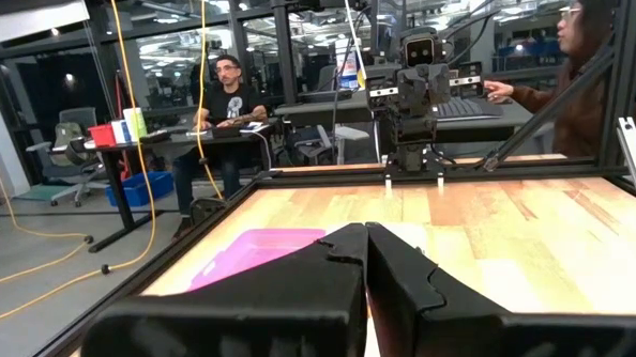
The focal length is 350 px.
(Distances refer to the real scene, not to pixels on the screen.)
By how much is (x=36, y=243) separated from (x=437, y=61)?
324.6 centimetres

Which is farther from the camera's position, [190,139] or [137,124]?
[137,124]

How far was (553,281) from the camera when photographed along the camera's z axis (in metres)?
0.378

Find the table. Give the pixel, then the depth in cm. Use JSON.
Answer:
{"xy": [490, 235], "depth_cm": 48.9}

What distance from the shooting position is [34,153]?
380.3 cm

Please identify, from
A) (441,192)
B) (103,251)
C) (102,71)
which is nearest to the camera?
(441,192)

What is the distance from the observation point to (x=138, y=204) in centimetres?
292.5

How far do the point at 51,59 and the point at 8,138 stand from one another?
0.982 meters

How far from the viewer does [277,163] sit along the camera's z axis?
2299 millimetres

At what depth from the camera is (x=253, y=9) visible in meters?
3.275

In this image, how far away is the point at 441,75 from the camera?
51.4 centimetres

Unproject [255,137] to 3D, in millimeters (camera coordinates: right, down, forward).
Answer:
(-355, -234, 1981)

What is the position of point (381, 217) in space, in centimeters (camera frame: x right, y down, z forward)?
(10.9, 6.7, 59.2)

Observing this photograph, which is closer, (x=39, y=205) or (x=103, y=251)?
(x=103, y=251)

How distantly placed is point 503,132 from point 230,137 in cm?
145.7

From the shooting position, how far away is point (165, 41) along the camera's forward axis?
353.0cm

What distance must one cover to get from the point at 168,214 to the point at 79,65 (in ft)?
6.469

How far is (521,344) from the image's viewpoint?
0.117 ft
